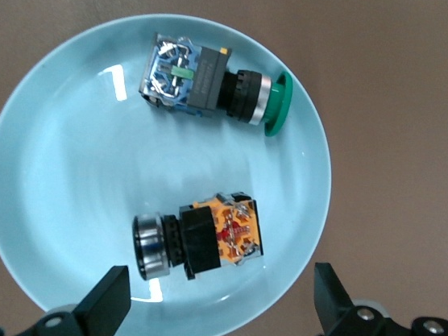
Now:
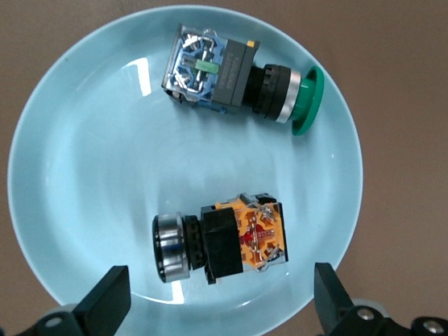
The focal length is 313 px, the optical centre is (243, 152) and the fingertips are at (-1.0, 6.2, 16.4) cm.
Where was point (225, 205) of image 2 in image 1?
[202, 204]
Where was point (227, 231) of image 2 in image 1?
[204, 229]
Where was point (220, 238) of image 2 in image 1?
[198, 235]
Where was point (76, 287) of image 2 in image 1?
[56, 289]
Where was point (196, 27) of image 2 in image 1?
[171, 35]
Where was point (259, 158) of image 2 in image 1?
[234, 158]
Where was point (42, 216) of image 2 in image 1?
[19, 221]
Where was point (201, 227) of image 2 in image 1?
[179, 226]
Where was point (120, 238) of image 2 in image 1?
[99, 240]
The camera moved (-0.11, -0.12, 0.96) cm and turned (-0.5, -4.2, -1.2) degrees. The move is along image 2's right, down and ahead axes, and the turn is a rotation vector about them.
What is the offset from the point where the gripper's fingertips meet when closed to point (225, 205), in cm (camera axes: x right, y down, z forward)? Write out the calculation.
Match in image 1: (202, 204)
Lens distortion: small
With the camera's turn undone = (202, 204) rotated by (0.5, 4.2, 1.2) degrees = (224, 200)
Disparity in y = 200 - 205 = -5 px, too small to triangulate
Depth by eye ≈ 17.2 cm
Right of the camera = (x - centre x) × depth / focal length = (225 - 243) × 17.2 / 313 = -1.0 cm
Down from the camera = (y - centre y) × depth / focal length = (205 - 152) × 17.2 / 313 = 2.9 cm
Offset = (right, down, depth) - fingertips = (-1.0, 2.9, 17.2) - (-1.0, 6.2, 16.4) = (0.0, -3.3, 0.8) cm
Between the fingers? no
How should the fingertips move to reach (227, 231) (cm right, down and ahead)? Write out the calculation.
Match in image 1: (204, 229)
Lens distortion: small
With the camera's turn undone = (204, 229) rotated by (0.5, 4.2, 1.2) degrees = (226, 225)
Disparity in y = 225 - 231 = -6 px, too small to triangulate
Depth by eye ≈ 15.8 cm
Right of the camera = (x - centre x) × depth / focal length = (227 - 243) × 15.8 / 313 = -0.8 cm
Down from the camera = (y - centre y) × depth / focal length = (231 - 152) × 15.8 / 313 = 4.0 cm
Offset = (right, down, depth) - fingertips = (-0.8, 4.0, 15.8) - (-1.0, 6.2, 16.4) = (0.2, -2.2, -0.6) cm
Between the fingers? no
